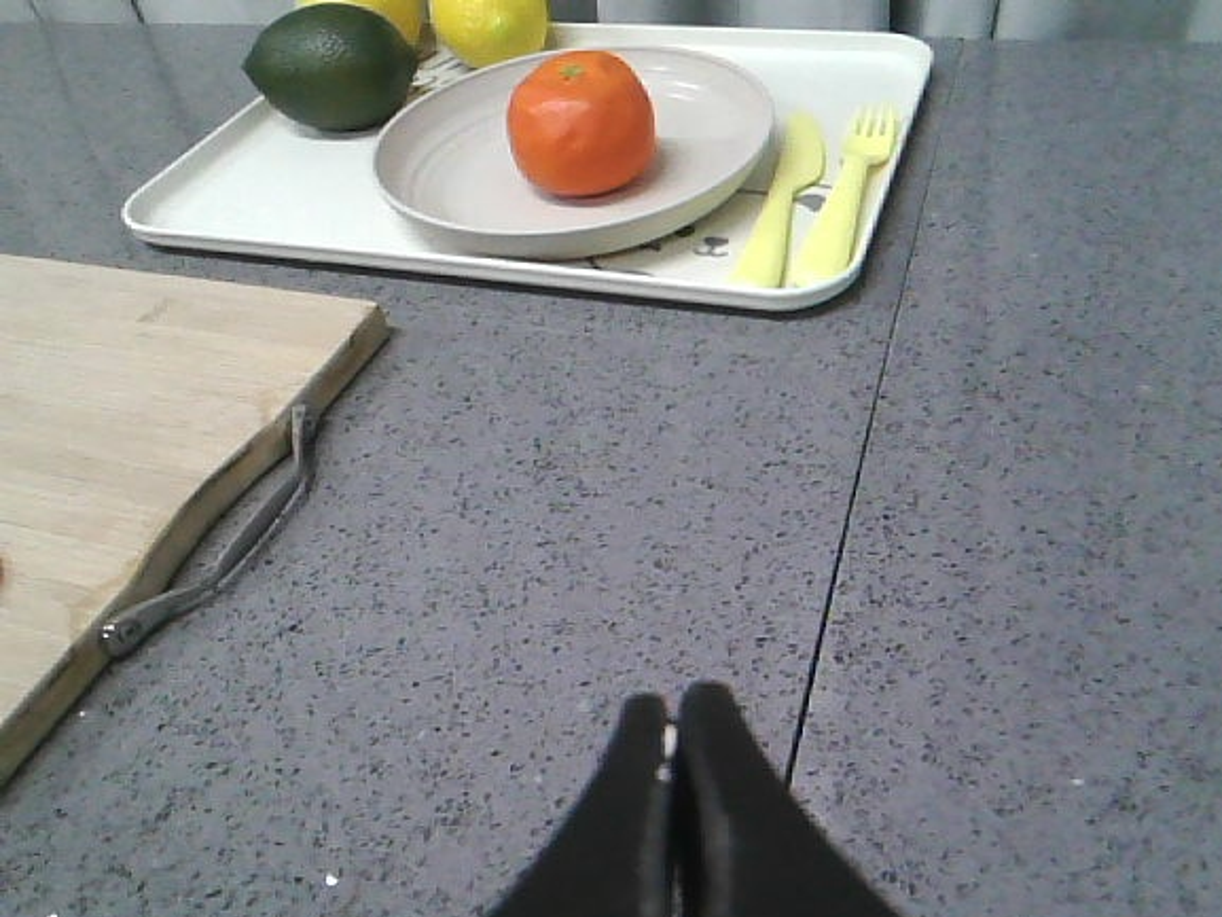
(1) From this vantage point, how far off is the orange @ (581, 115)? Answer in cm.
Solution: About 47.8 cm.
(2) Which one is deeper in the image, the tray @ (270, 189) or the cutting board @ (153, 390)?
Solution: That would be the tray.
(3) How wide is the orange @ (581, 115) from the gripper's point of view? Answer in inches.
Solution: About 2.7 in, judging by the image.
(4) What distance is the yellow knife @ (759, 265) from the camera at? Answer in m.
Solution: Roughly 0.457 m.
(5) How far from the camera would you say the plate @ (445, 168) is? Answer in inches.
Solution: It's roughly 21.9 in from the lens.
